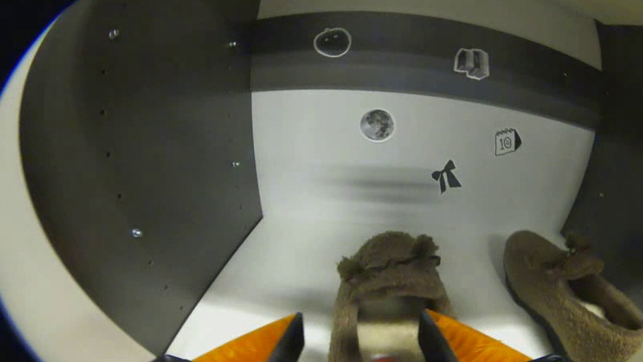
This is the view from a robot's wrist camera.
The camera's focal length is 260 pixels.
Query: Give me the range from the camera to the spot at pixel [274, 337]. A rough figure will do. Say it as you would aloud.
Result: four inches
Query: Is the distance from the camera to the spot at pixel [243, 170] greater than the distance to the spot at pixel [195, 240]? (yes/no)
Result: yes
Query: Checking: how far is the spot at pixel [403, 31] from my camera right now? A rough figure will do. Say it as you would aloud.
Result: ten inches
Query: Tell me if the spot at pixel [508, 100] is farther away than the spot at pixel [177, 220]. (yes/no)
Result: yes
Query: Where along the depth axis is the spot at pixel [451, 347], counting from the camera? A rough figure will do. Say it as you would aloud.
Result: three inches
